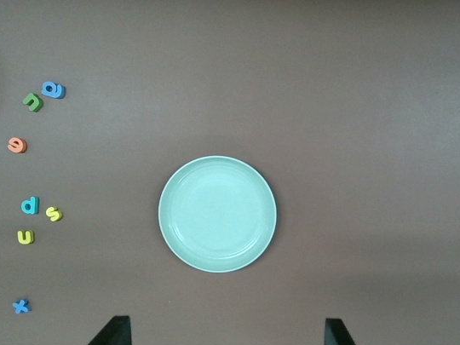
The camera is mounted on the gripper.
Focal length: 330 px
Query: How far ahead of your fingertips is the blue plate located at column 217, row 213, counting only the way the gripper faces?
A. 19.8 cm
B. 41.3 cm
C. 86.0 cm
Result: B. 41.3 cm
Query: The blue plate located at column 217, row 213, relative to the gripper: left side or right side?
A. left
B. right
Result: A. left
